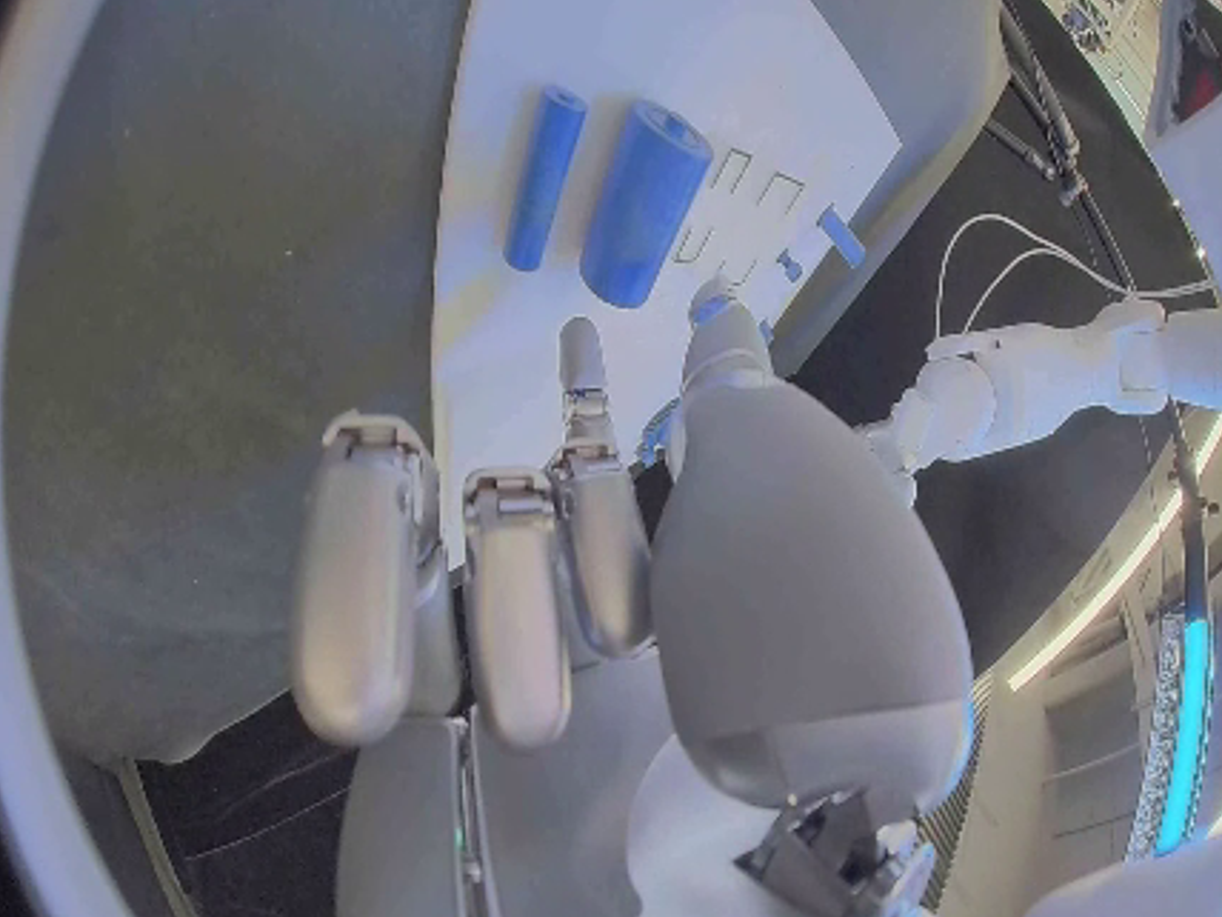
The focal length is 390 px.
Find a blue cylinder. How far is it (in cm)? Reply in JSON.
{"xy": [655, 172], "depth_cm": 12.1}
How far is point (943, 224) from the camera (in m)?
0.60
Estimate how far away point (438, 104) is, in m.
0.08
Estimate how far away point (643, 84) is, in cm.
11.5
